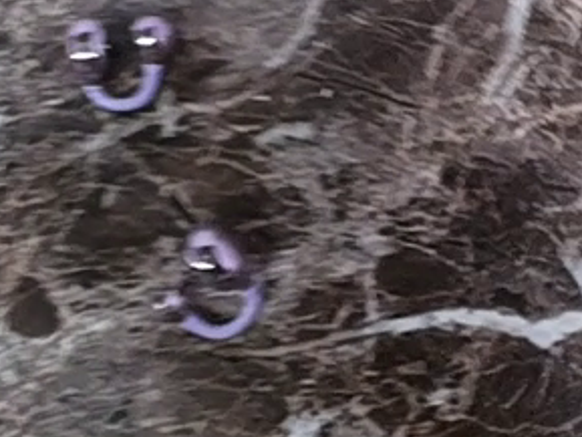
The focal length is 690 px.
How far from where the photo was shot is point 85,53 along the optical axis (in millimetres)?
168

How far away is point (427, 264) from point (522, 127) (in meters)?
0.04

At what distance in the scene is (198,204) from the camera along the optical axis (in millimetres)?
173

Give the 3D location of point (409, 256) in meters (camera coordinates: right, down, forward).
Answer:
(0.029, 0.009, 0.165)

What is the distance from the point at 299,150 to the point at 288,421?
0.07m

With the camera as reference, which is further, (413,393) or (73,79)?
(73,79)

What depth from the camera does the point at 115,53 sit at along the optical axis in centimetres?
18.2

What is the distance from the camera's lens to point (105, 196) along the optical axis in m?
0.18

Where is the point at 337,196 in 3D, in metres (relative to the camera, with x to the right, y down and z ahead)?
(0.011, -0.005, 0.169)

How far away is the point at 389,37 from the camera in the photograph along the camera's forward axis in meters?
0.17

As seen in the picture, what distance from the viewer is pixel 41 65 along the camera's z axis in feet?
0.60

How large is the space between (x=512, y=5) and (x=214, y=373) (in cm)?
12.1

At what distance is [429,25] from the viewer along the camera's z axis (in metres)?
0.17

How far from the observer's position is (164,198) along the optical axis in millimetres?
174

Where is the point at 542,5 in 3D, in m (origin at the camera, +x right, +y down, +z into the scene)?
(0.069, -0.055, 0.171)

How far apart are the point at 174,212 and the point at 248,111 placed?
32 millimetres

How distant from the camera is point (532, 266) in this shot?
0.530ft

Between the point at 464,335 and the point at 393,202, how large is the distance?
1.42 inches
